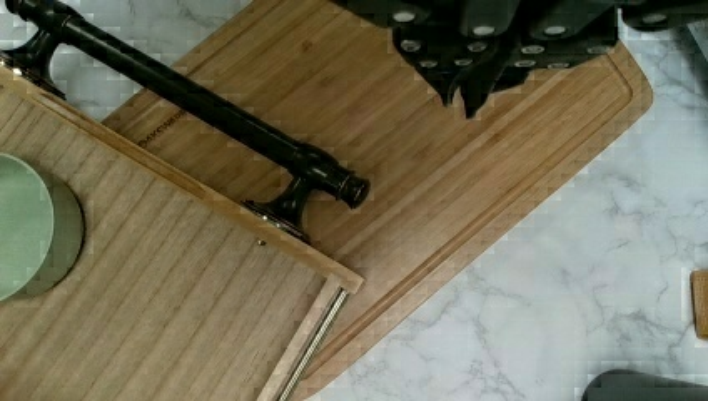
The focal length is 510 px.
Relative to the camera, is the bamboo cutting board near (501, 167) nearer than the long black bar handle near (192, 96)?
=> No
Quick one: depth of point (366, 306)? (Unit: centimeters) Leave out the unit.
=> 41.7
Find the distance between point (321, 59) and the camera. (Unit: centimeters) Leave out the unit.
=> 45.2
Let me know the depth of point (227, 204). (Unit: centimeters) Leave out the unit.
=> 32.9
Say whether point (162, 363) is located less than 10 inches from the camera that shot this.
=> No
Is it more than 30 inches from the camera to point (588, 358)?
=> No
